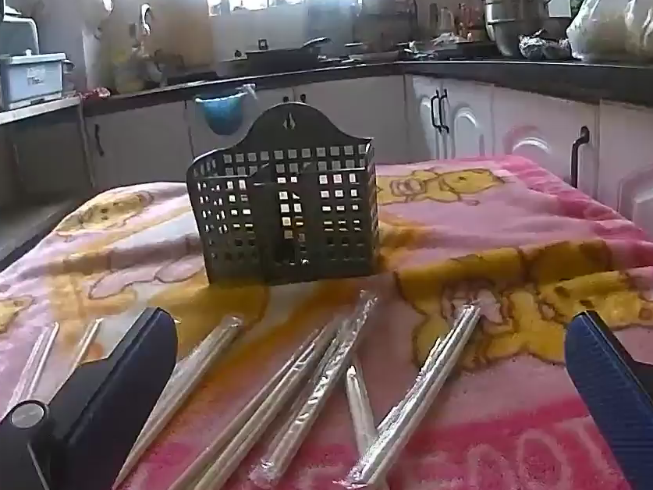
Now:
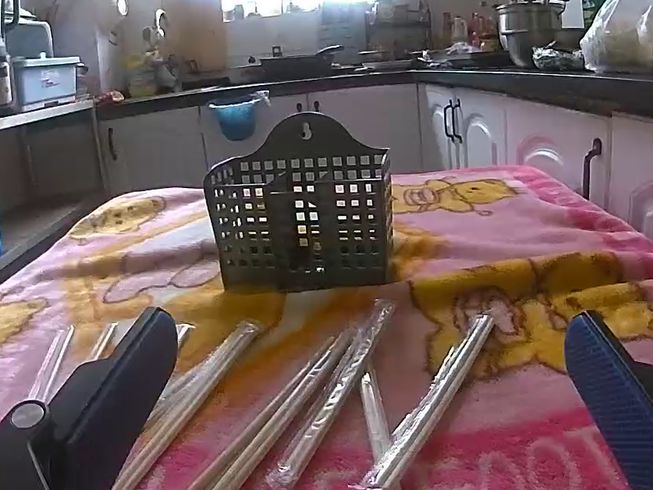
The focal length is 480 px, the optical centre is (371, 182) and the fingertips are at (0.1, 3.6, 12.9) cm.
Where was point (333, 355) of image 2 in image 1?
[318, 348]
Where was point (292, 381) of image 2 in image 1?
[276, 375]
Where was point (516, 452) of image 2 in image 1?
[506, 445]
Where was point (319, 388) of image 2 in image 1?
[303, 382]
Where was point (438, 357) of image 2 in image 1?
[425, 349]
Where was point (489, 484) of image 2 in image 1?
[478, 478]
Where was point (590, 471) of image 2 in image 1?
[583, 464]
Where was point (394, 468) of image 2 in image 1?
[380, 463]
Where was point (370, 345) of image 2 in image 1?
[355, 337]
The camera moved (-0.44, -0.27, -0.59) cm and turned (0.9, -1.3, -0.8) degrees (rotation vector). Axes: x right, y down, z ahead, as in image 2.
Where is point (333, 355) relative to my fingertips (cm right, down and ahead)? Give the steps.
Match in image 1: (318, 348)
Lens distortion: small
Without the rotation = (318, 348) rotated by (-0.9, 1.3, 0.8) degrees = (326, 355)
Disparity in x = 326 - 333 = -7 px, too small to triangulate
Depth ≈ 33.0 cm
Right of the camera ≈ -2.7 cm
Down from the camera ≈ 12.5 cm
From the fingertips = (right, down, depth) - fingertips = (-2.7, 12.5, 33.0) - (0.1, 3.6, 12.9) = (-2.8, 8.9, 20.1) cm
Would the fingertips close on that exact spot? no
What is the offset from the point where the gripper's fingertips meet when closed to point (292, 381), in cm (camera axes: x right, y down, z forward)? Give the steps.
Match in image 1: (276, 375)
Lens distortion: too large to triangulate
Depth ≈ 30.4 cm
Right of the camera ≈ -5.4 cm
Down from the camera ≈ 13.6 cm
From the fingertips = (right, down, depth) - fingertips = (-5.4, 13.6, 30.4) - (0.1, 3.6, 12.9) = (-5.5, 10.0, 17.5) cm
Would the fingertips close on that exact spot? no
